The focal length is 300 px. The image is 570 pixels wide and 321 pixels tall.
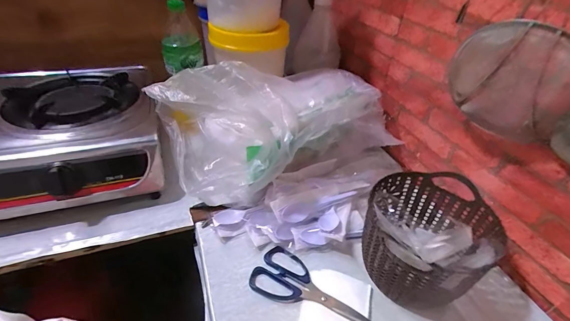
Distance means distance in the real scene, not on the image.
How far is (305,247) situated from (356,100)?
0.258 m

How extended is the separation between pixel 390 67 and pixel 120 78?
0.527m

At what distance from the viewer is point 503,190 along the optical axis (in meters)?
0.443

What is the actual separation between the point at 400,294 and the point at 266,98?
1.078 ft

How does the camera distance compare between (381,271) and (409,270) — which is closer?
(409,270)

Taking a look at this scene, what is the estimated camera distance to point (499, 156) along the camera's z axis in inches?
17.04

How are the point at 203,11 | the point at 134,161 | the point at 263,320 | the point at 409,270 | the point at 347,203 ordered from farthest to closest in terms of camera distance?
the point at 203,11 > the point at 347,203 > the point at 134,161 > the point at 263,320 > the point at 409,270

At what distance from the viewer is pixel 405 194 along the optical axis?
0.470 m

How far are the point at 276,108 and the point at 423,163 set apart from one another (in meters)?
0.310

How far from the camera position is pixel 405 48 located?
0.552 m

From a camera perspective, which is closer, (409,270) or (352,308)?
(409,270)

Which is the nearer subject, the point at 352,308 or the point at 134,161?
the point at 352,308

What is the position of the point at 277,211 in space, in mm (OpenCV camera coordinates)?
(-12, 79, 471)

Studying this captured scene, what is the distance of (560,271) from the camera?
15.42 inches

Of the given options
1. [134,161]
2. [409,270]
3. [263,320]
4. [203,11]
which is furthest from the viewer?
[203,11]

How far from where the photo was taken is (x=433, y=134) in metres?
0.537

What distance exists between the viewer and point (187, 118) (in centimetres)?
58.1

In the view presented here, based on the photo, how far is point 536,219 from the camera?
408mm

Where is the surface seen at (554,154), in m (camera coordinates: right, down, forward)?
(0.323, -0.008, 0.366)

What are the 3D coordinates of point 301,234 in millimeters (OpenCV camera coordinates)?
(25, 114, 468)

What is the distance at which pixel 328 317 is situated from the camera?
39.4 centimetres

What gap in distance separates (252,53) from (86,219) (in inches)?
14.92

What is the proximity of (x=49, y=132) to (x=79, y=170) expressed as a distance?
8.1cm
